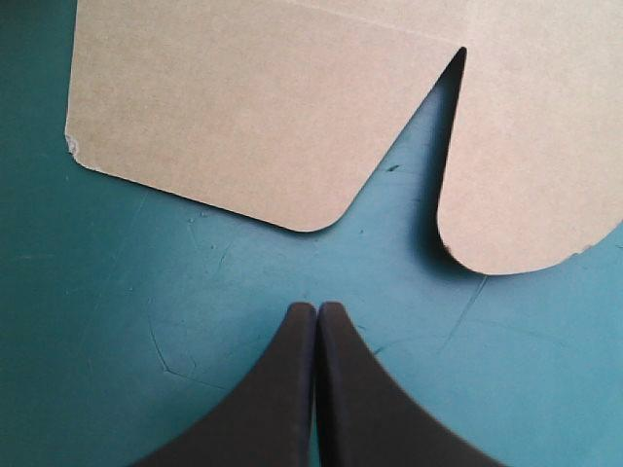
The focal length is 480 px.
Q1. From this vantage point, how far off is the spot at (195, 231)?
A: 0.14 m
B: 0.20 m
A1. B

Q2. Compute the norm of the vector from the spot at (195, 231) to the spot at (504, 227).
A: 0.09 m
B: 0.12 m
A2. B

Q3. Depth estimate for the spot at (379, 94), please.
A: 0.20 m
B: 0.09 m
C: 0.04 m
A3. A

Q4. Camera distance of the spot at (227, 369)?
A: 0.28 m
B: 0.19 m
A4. B

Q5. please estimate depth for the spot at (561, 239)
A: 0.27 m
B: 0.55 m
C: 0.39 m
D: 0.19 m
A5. D

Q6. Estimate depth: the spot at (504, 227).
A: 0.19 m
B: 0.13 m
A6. A

